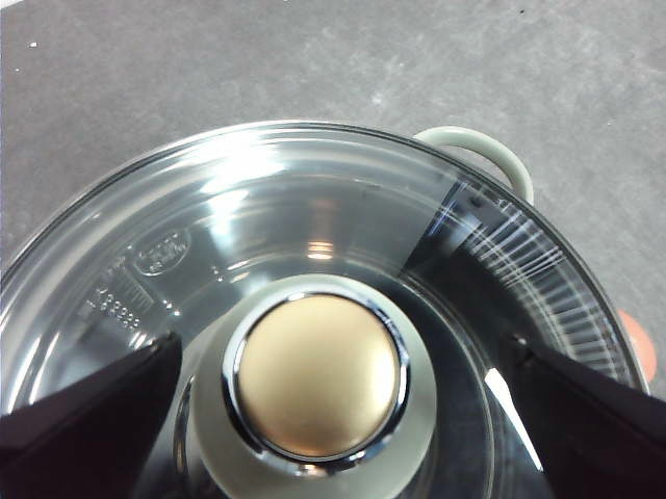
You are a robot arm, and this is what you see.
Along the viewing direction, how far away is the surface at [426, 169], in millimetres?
~213 millimetres.
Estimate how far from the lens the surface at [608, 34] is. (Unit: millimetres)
~451 millimetres.
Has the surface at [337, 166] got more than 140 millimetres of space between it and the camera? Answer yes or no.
Yes.
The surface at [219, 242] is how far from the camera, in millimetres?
~214 millimetres.
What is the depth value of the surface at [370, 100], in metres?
~0.400 metres.
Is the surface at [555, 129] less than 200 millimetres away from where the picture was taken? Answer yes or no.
No.
